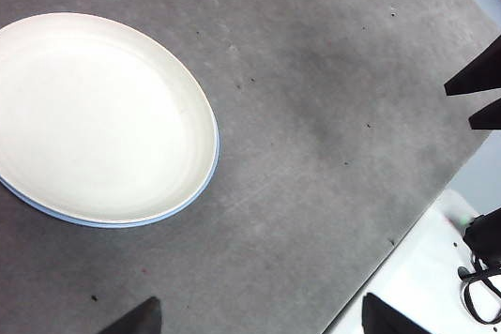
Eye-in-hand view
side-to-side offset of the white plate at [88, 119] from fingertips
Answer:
Left 159mm
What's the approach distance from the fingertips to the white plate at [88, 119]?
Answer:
About 285mm
